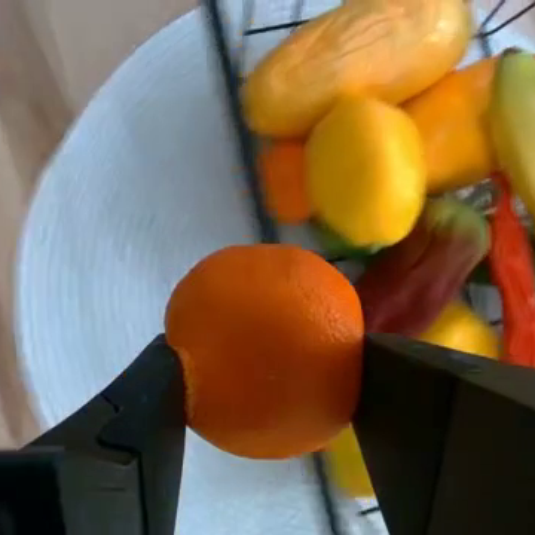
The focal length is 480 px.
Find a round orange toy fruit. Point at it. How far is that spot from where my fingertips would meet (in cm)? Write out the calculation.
Where the fingertips would meet: pixel (262, 352), depth ≈ 10.9 cm
Round orange toy fruit: pixel (269, 349), depth ≈ 9.4 cm
Forward = object depth - fingertip depth = 9.4 - 10.9 = -1.5 cm
Right of the fingertips ≈ 0.0 cm
Down from the fingertips ≈ -0.3 cm
Total distance = sqrt(forward^2 + right^2 + down^2) = sqrt((-1.5)^2 + 0.0^2 + (-0.3)^2) = 1.5 cm
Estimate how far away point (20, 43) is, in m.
0.27
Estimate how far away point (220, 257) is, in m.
0.10
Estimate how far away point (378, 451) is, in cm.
8.7
